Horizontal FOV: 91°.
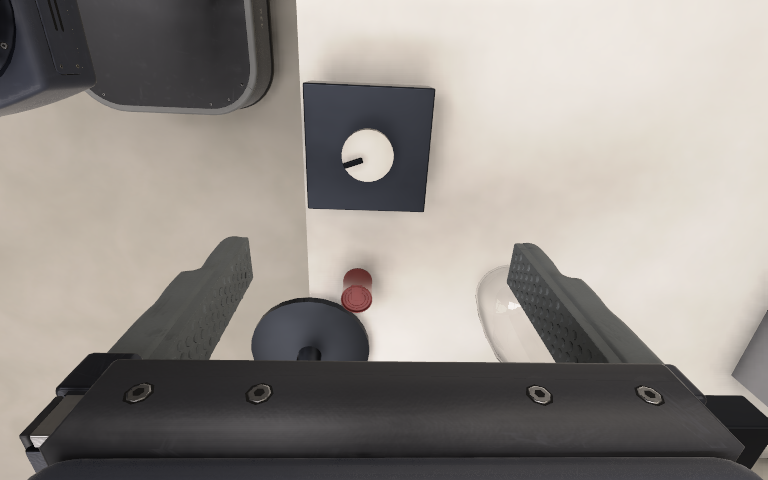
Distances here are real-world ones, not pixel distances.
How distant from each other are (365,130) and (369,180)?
5.0cm

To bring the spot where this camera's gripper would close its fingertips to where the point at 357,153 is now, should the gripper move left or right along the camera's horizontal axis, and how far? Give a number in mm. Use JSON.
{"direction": "left", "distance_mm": 25}

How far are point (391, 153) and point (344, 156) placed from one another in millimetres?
47

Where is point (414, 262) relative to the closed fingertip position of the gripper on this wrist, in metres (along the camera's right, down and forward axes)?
(0.044, 0.023, 0.374)

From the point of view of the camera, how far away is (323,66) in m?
0.429

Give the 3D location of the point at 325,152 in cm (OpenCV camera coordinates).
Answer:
(-6.1, -9.1, 39.5)

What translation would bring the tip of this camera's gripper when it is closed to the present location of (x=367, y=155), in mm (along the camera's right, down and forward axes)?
(-16, -92, 210)

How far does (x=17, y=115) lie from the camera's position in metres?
1.234

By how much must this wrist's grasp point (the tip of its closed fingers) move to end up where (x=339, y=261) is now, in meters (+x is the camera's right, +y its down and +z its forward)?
(-0.062, 0.021, 0.370)

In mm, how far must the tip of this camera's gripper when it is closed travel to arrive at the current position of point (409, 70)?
338

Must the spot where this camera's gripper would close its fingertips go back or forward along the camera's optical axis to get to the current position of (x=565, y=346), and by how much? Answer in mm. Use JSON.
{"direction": "back", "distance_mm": 45}

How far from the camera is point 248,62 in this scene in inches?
37.91

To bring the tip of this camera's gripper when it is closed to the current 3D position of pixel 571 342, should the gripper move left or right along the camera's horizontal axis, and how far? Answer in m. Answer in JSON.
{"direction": "right", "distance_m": 0.057}

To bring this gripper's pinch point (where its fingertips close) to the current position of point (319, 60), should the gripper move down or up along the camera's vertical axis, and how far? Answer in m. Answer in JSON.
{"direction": "up", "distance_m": 0.210}

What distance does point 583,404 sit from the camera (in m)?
0.068

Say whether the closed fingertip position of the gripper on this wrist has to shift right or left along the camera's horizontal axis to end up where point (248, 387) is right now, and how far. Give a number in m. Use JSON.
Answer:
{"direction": "left", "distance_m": 0.024}

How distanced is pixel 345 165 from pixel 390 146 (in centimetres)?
4.8

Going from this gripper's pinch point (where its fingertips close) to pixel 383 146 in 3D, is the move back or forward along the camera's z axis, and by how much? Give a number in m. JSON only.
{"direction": "forward", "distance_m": 0.208}

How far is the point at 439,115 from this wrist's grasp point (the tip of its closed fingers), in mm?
338

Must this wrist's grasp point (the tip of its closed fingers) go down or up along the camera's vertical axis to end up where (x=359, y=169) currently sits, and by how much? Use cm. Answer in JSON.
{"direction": "up", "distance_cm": 7.9}
